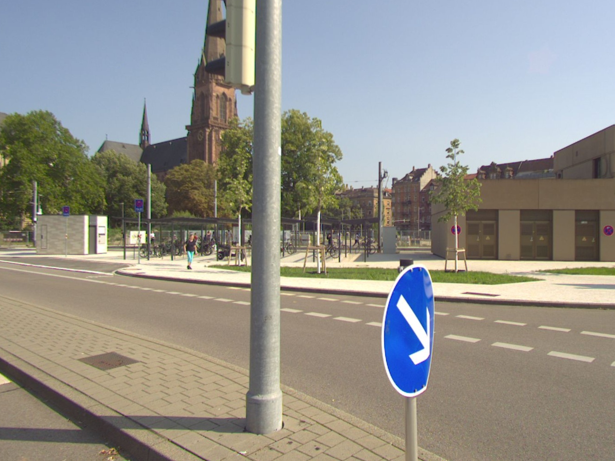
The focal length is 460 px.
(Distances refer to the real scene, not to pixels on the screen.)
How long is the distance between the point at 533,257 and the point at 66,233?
103ft

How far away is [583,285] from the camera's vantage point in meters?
13.6

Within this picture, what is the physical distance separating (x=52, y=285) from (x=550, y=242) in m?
24.0

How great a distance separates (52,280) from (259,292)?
819 centimetres

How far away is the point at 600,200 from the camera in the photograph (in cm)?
2441

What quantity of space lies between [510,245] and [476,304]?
17.2 metres

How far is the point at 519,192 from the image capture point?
82.6 feet

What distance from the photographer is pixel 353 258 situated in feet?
101

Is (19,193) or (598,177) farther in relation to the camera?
(19,193)

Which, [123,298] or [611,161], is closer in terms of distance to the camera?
[123,298]

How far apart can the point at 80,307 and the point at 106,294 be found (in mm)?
2237

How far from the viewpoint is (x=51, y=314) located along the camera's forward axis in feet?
25.3

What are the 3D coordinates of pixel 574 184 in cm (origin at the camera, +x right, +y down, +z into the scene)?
(1491, -249, 2463)

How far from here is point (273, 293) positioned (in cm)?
1183

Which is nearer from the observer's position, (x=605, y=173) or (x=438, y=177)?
(x=438, y=177)

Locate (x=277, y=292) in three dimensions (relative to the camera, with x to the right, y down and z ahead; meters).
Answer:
(-0.75, 1.57, 12.09)

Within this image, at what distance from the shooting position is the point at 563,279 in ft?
52.3

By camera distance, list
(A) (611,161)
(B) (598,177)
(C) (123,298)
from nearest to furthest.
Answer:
(C) (123,298)
(A) (611,161)
(B) (598,177)

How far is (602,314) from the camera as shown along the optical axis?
28.1 feet

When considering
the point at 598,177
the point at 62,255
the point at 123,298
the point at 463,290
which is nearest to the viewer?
the point at 123,298

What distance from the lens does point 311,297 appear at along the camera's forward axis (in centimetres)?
1095

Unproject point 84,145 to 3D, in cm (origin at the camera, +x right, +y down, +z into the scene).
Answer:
(-3715, -1386, 7992)

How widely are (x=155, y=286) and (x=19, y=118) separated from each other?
7625 cm
